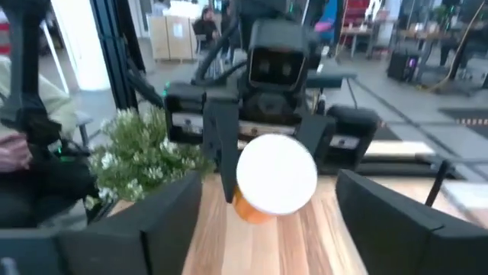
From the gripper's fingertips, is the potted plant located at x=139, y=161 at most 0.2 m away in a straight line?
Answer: nope
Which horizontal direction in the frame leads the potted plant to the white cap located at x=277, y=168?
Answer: right
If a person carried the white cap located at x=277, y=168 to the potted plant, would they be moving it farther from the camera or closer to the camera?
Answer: farther
